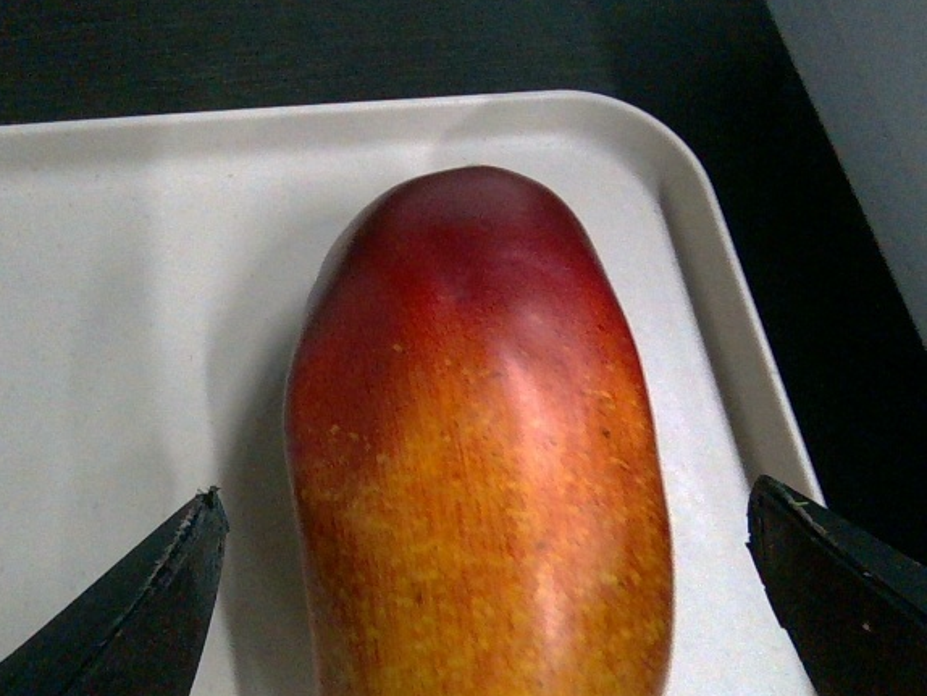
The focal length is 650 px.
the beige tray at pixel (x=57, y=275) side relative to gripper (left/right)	left
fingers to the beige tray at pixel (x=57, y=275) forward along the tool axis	7 centimetres
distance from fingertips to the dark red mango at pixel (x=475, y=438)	2 centimetres
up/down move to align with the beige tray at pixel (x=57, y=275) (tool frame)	up 1 centimetre
